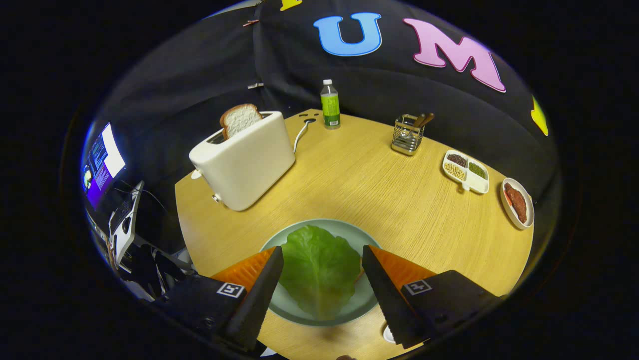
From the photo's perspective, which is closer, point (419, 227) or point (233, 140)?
point (233, 140)

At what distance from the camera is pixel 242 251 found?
0.259 meters

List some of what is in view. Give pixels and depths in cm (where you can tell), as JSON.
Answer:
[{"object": "pale green plate", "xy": [360, 300], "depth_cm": 17.6}, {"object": "cream toaster", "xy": [247, 167], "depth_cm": 28.9}, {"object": "round wooden table", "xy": [359, 185], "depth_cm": 36.7}, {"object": "white cord", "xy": [299, 134]}, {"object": "oval dish", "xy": [516, 202]}, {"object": "wire holder", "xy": [407, 134]}]

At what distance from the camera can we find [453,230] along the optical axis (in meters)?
0.240

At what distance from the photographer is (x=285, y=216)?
0.319 meters

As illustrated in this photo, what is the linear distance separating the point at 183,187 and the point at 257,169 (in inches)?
15.05

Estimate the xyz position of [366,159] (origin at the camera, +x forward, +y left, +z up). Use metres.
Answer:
(0.433, -0.117, 0.084)

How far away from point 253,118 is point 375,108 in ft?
1.687

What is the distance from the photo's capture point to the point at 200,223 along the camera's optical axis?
0.309 metres

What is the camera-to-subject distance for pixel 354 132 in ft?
1.829

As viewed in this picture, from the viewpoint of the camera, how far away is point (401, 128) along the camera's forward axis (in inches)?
15.47

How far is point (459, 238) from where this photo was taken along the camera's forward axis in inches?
8.79

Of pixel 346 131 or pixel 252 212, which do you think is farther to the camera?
pixel 346 131

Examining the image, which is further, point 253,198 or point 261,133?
point 253,198

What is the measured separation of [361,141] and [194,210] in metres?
0.560

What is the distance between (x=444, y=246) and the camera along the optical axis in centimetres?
22.4

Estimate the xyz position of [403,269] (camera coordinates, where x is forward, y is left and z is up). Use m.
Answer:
(0.093, -0.057, -0.068)

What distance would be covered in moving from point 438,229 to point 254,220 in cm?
37.3
